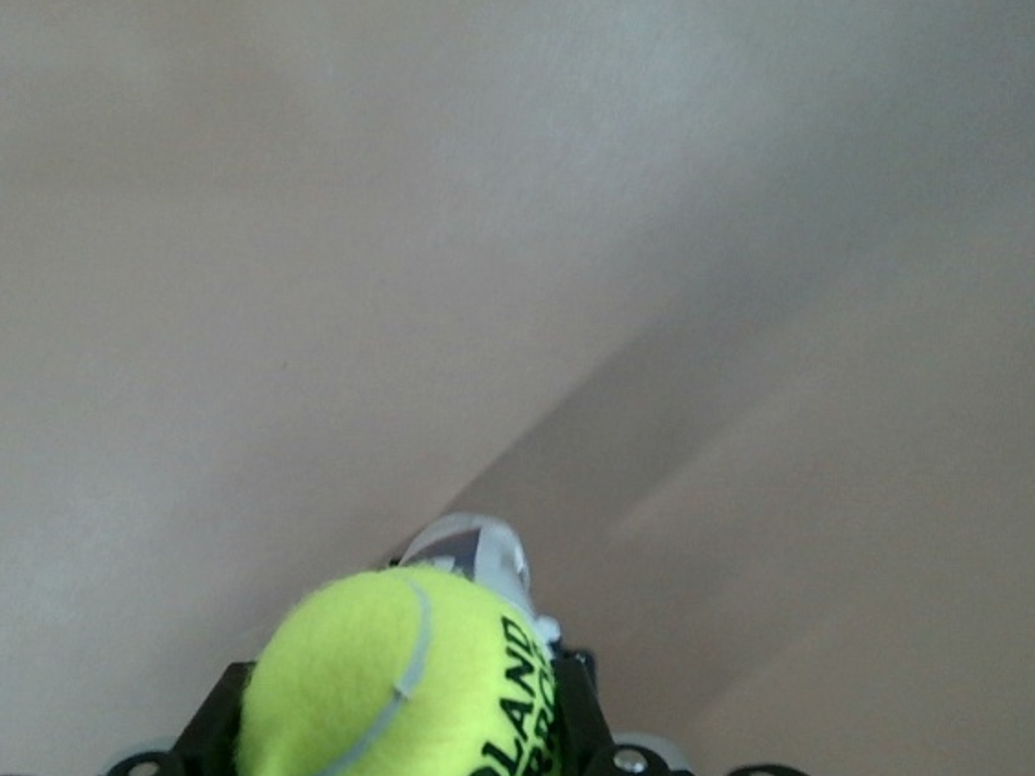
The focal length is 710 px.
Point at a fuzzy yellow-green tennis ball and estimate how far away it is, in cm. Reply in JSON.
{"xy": [397, 747], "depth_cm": 11.2}
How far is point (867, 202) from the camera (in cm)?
40.3
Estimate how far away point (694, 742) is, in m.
0.454
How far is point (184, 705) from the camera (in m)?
0.444
